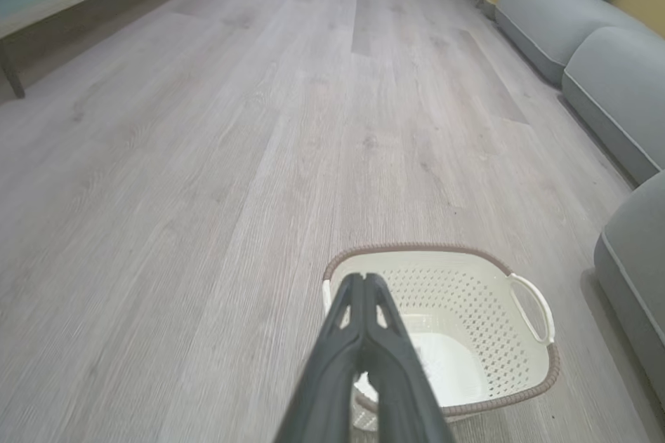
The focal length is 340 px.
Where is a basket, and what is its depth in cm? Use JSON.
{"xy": [489, 360], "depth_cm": 55.9}
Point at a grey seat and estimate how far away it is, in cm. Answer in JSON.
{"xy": [545, 25], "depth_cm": 184.7}
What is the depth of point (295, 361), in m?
0.529
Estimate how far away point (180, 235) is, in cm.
64.4
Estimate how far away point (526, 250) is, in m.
0.830
